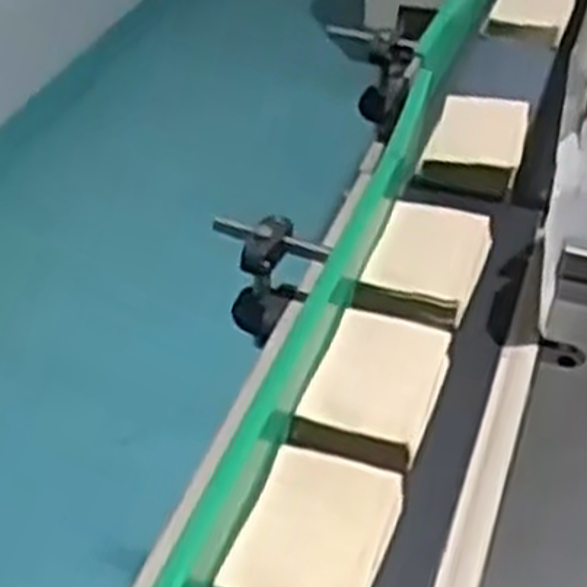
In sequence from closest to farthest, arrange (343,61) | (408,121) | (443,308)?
1. (443,308)
2. (408,121)
3. (343,61)

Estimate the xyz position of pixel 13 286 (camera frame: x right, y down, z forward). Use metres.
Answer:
(-0.510, -0.014, 2.121)

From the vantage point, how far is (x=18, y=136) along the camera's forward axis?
6.934 feet

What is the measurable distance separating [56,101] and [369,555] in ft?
5.578

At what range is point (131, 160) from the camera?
7.252 feet

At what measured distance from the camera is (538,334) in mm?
769

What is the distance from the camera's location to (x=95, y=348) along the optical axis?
211.7cm

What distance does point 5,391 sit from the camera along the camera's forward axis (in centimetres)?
210.1

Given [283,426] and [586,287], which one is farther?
[586,287]

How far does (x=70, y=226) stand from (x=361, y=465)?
1603mm

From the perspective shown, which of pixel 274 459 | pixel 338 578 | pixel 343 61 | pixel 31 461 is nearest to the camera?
pixel 338 578

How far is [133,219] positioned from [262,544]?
5.236 ft

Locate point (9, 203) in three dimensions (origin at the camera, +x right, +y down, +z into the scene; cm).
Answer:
(-51.8, -16.5, 211.3)

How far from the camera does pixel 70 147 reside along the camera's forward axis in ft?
7.122

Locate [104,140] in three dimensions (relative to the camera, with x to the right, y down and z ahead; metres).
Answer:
(-0.360, -0.290, 2.195)

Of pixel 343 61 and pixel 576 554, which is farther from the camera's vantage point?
pixel 343 61

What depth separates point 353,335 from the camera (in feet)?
2.297

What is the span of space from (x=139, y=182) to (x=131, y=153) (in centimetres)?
6.6

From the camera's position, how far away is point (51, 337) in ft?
6.955

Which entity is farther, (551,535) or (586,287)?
(586,287)

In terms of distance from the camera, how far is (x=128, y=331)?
7.015ft

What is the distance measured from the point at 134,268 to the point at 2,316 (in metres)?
0.254

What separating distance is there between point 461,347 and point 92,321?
1.466m
